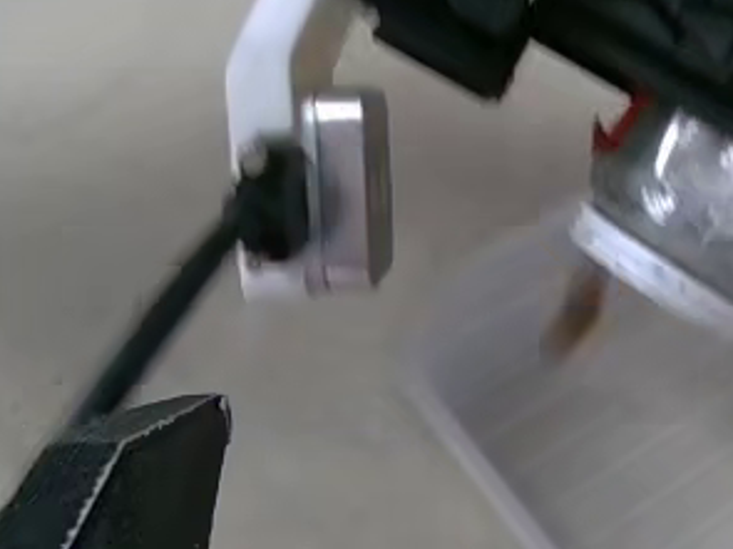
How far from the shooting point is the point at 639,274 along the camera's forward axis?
0.193 meters

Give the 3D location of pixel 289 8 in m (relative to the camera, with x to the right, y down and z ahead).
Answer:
(-0.013, -0.045, 0.172)

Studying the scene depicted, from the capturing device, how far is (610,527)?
23.8 cm

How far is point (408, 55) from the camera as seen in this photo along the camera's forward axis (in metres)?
0.192

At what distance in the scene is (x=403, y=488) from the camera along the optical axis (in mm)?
249

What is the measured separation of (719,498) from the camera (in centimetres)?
24.1

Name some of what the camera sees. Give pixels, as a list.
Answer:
- clear plastic box (709, 470)

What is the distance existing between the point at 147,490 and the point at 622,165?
13.8 centimetres

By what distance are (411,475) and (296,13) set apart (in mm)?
127

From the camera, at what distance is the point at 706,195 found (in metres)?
0.184

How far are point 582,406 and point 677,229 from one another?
0.085m

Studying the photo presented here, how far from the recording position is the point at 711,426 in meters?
0.255

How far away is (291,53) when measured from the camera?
17.3 cm

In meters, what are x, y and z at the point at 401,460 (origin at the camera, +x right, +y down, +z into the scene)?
(0.009, 0.049, 0.254)
